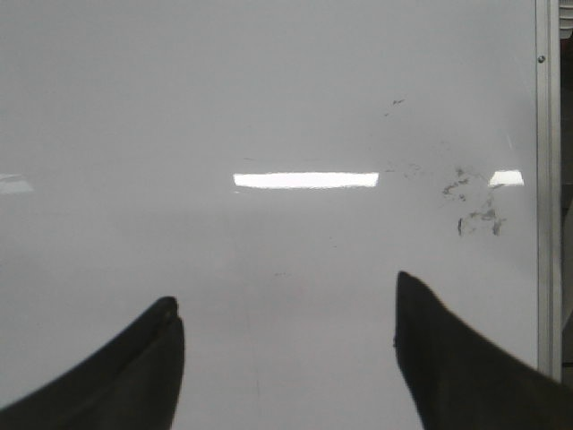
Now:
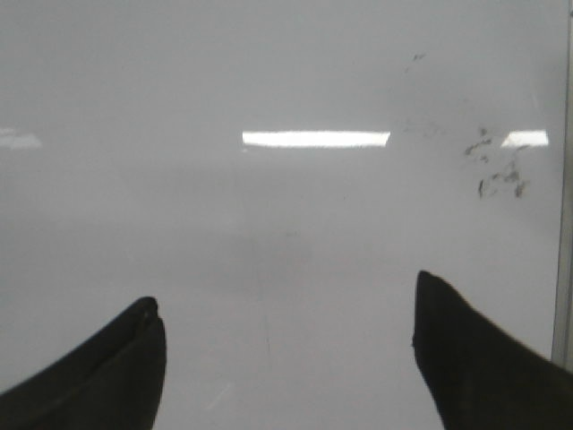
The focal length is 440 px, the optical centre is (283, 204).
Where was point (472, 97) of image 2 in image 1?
[448, 140]
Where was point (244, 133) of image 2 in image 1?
[235, 176]
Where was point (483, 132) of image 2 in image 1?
[460, 172]
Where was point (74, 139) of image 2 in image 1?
[69, 182]
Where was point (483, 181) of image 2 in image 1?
[461, 219]
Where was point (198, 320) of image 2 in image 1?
[188, 360]
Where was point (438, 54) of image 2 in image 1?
[415, 101]
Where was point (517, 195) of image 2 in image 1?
[495, 233]
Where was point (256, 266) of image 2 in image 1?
[246, 305]
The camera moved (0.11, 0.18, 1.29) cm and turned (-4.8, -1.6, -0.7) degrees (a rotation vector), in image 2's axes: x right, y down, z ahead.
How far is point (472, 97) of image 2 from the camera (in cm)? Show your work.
In image 1: (448, 140)
Lens distortion: small
Without the rotation = (448, 140) rotated by (4.8, 1.6, 0.7) degrees = (466, 103)
Disparity in x = 466 − 472 = -6 px, too small to triangulate
Estimated depth ≈ 35.9 cm
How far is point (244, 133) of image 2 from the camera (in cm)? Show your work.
In image 1: (235, 176)
Lens distortion: small
Without the rotation = (235, 176) rotated by (4.8, 1.6, 0.7) degrees = (248, 138)
Disparity in y = 138 − 133 = 5 px, too small to triangulate
Estimated depth ≈ 36.0 cm
